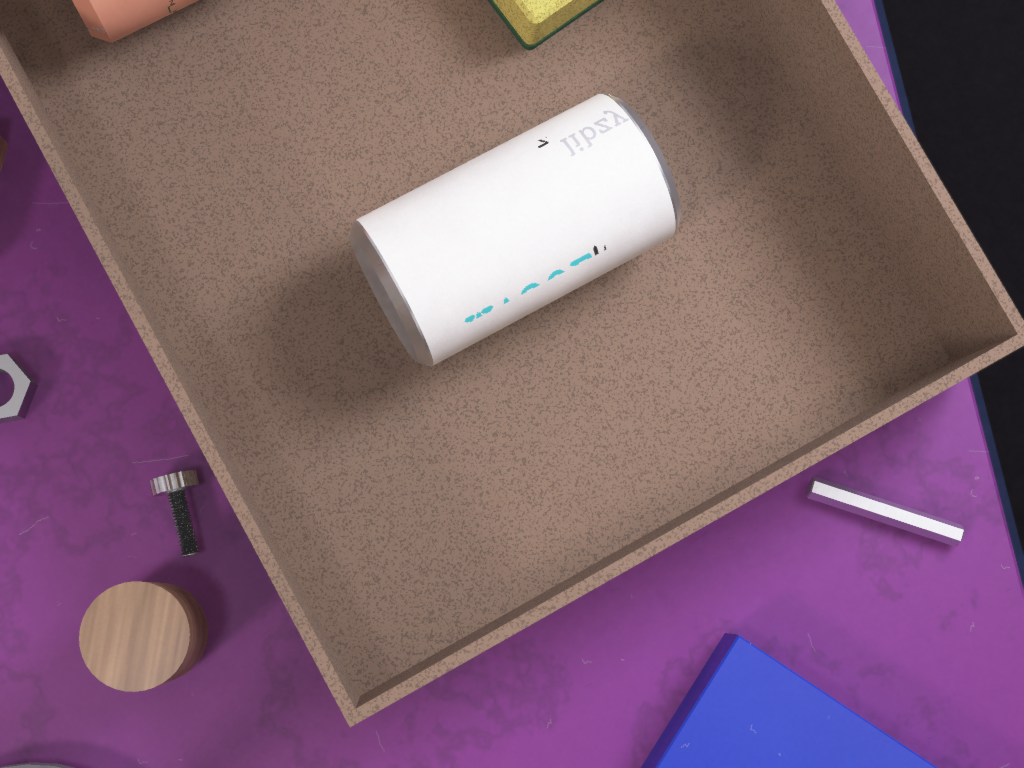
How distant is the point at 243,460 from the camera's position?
63.9 centimetres

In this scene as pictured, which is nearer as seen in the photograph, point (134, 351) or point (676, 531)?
point (676, 531)

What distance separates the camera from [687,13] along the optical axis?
0.681m

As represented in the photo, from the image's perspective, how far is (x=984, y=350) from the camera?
61.4 cm

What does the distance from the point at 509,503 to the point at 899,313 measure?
189 millimetres

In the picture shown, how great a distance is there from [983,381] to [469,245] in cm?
84.9

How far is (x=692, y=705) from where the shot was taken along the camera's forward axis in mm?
619

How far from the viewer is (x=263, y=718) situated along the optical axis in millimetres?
629

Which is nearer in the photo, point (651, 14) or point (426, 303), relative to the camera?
point (426, 303)

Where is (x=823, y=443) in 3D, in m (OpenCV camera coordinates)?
(0.119, 0.023, 0.590)

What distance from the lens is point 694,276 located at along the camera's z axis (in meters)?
0.665

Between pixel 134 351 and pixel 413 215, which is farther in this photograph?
pixel 134 351

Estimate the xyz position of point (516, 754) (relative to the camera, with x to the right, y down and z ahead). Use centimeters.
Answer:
(0.2, 15.3, 63.4)

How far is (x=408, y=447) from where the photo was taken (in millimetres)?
645

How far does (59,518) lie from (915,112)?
94.7 cm

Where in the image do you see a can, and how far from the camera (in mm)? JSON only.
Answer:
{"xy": [517, 227], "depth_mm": 594}

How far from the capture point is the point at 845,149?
0.659 meters

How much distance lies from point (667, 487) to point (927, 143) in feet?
2.601

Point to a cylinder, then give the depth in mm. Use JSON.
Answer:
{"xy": [142, 635], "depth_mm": 574}
